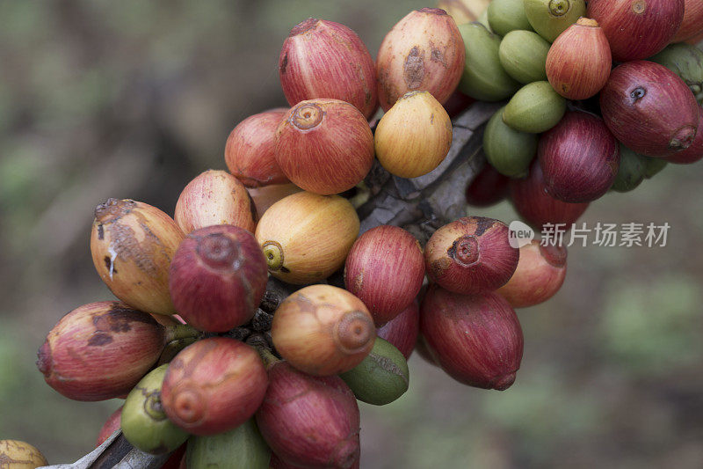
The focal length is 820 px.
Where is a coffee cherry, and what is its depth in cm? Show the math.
Pixel: (135, 252)
Endpoints: (118, 200), (155, 312)
Size in the image = √((155 - 118)² + (312 - 200)²) = 118 px
Actual size ≈ 1.6 cm
Distance = focal length · actual size / size in the image = 820 · 1.6 / 118 = 11.1 cm
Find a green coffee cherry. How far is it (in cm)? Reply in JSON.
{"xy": [150, 417], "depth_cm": 10.1}
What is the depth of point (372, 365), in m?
0.112
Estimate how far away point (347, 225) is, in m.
0.121
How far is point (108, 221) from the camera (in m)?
0.108
